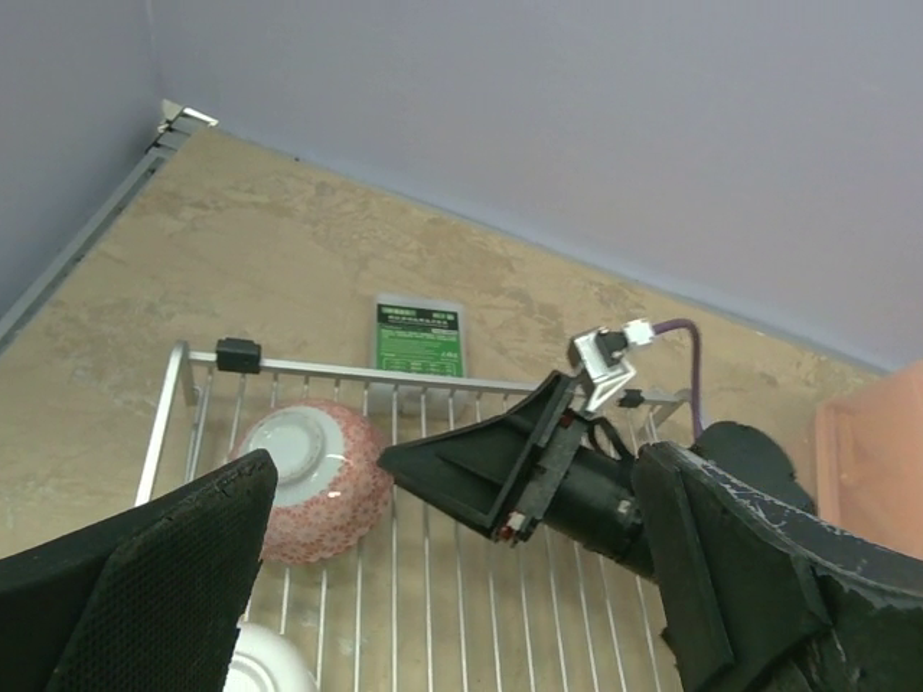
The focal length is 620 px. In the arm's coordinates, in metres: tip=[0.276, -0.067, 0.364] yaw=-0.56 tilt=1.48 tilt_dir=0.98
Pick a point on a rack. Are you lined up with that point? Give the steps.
Rack: pixel (444, 611)
Going straight down, the gripper lands at: (328, 688)
Error right in the image ≈ 0.078 m
Error up in the image ≈ 0.056 m
Image right, in the arm's axes = (cos(yaw), sin(yaw)) = (cos(-0.56), sin(-0.56)) = (0.847, -0.531)
Image up, in the arm's axes = (-sin(yaw), cos(yaw)) = (0.531, 0.847)
Move = error right × image right + error up × image up = 0.078 × (0.847, -0.531) + 0.056 × (0.531, 0.847) = (0.096, 0.006) m
Goal = tip + move = (0.276, -0.067) + (0.096, 0.006) = (0.372, -0.061) m
Distance to move = √(0.096² + 0.006²) = 0.096 m
Lined up (within 0.02 m)? 0.096 ≥ 0.02, so no
